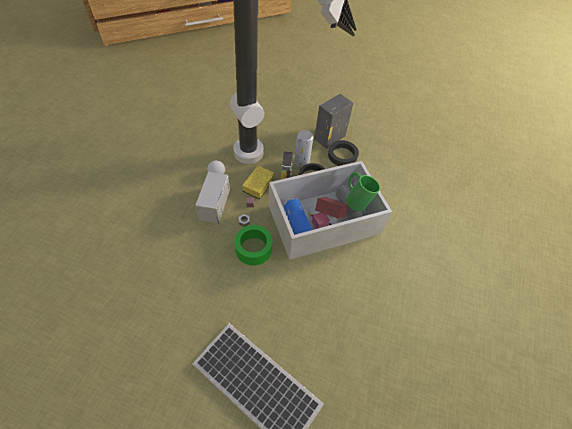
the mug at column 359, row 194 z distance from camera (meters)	1.066
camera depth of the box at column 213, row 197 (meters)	1.120
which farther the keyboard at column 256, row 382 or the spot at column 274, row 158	spot at column 274, row 158
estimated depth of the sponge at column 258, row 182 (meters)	1.216
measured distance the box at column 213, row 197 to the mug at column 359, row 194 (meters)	0.424
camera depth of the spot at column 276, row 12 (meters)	1.811
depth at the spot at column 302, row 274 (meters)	1.080
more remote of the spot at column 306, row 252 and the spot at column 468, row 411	spot at column 306, row 252
